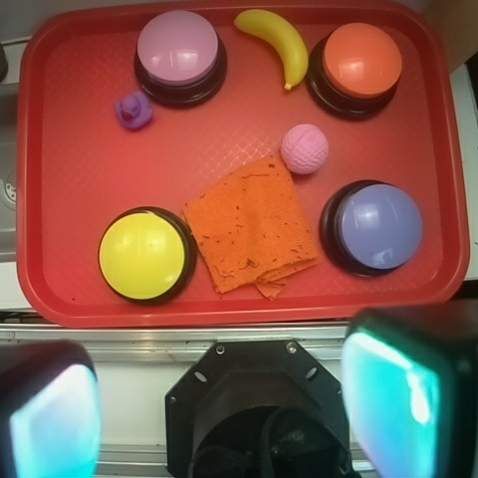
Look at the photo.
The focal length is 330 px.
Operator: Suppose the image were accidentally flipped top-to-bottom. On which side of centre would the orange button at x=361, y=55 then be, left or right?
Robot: right
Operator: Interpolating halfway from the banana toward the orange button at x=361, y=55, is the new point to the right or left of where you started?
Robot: right
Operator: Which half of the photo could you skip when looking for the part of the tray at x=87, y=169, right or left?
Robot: right
